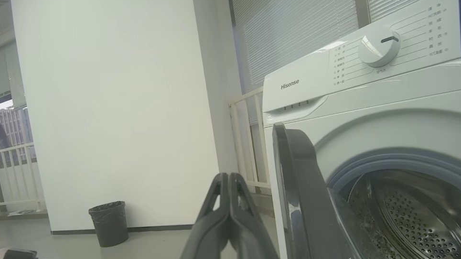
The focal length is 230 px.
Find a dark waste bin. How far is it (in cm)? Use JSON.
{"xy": [112, 226], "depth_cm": 162.4}
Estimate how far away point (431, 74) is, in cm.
28.8
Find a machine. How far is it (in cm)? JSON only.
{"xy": [395, 110], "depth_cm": 33.0}
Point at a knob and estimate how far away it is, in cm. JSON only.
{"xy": [380, 43], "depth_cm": 33.1}
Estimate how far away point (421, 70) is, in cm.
29.6
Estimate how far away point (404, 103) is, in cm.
31.8
